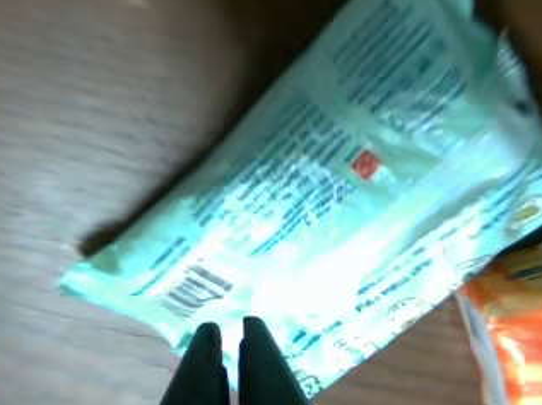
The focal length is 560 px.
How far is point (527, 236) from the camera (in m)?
0.16
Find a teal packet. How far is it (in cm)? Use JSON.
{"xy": [388, 168], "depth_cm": 12.1}
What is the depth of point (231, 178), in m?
0.13
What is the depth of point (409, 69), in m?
0.12
